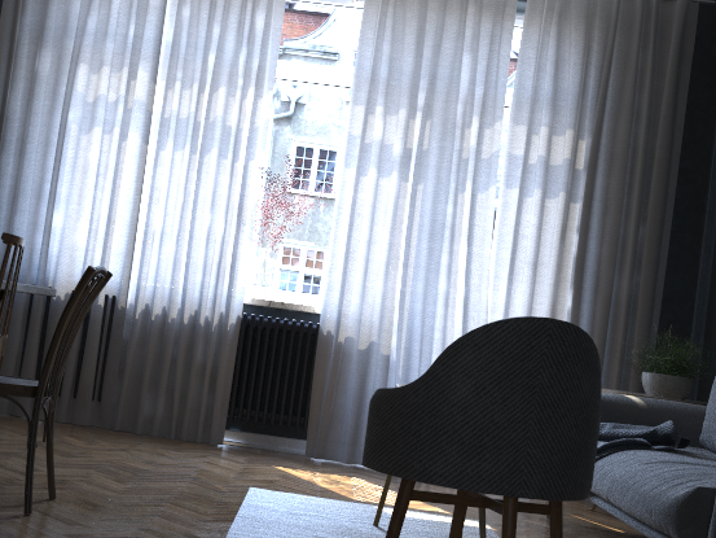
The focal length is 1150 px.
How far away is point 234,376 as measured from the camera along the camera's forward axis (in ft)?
20.8

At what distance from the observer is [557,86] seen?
253 inches

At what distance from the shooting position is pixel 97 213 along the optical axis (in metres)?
6.36

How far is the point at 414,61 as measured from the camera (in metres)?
6.41

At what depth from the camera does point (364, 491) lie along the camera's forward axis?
17.3 feet

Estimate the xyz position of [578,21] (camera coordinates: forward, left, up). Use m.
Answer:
(6.49, -1.21, 1.37)

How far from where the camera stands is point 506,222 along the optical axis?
6.40 m

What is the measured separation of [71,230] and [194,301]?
0.80m

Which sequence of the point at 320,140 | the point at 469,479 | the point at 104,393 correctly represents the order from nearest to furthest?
the point at 469,479 → the point at 104,393 → the point at 320,140

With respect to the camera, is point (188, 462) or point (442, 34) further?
point (442, 34)

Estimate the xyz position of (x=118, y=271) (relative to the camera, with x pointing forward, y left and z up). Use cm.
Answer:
(637, 135, -1)

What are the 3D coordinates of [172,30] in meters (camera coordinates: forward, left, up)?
(6.42, 1.05, 1.35)

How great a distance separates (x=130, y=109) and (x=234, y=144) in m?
0.63

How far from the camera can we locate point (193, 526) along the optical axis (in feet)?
12.4

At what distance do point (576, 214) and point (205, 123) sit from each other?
6.90 feet

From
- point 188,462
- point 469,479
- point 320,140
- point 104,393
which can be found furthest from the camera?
point 320,140

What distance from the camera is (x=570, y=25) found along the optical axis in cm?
646

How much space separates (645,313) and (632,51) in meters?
1.44

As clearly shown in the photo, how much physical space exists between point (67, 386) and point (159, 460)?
1214mm

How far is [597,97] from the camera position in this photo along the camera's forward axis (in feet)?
21.2

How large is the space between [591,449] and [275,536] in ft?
4.06

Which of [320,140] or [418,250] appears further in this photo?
[320,140]
